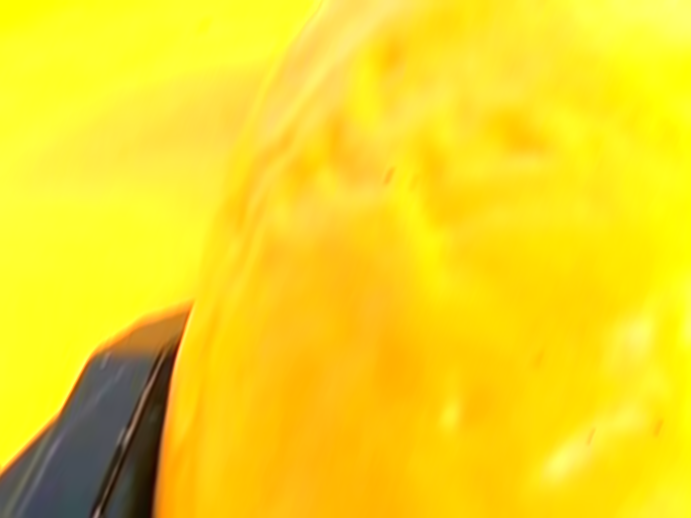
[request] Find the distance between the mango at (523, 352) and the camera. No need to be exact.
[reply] 0.06 m
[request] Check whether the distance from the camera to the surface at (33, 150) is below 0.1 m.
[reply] No
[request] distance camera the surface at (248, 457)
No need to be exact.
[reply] 0.06 m
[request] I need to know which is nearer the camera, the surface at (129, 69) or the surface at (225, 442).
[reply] The surface at (225, 442)
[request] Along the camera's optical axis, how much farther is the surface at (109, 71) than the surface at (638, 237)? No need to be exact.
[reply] 0.10 m
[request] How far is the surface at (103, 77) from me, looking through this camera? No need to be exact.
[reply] 0.16 m
